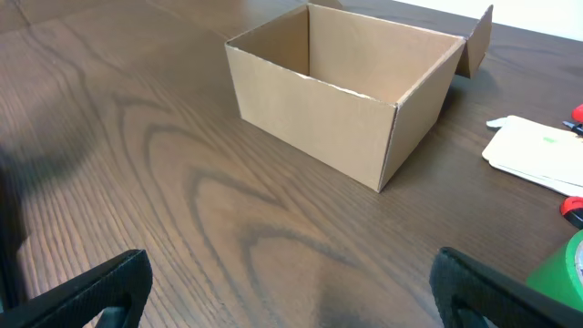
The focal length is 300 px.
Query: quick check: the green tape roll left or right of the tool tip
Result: Going by the photo, right.
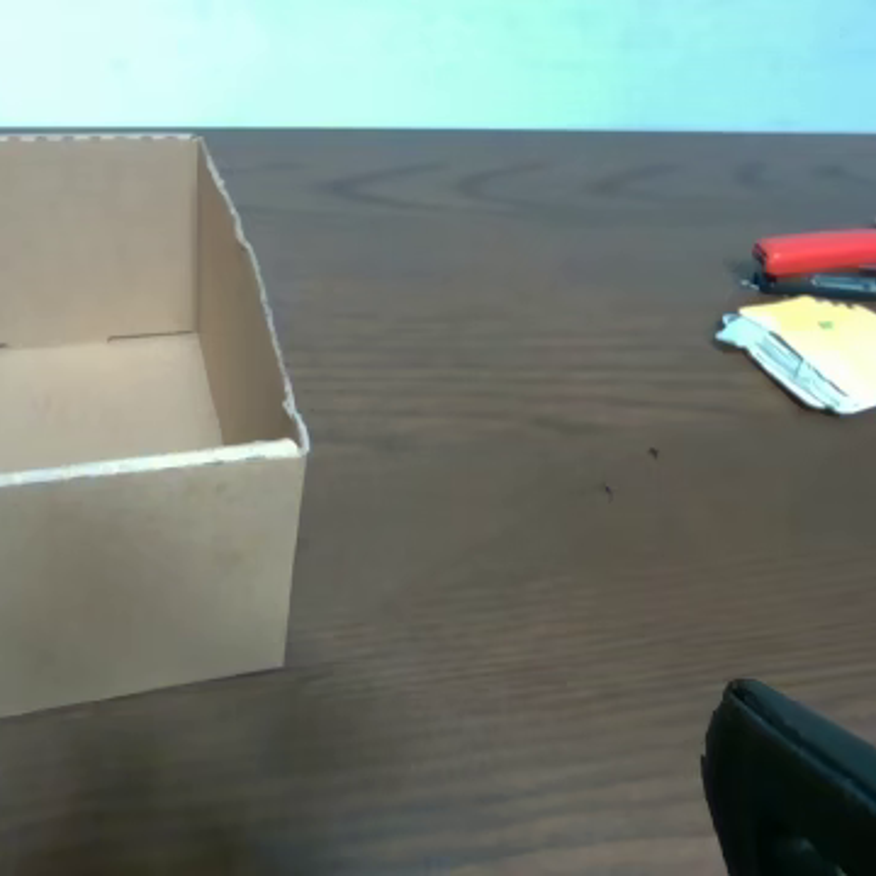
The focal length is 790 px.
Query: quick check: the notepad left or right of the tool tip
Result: Going by the photo, right.
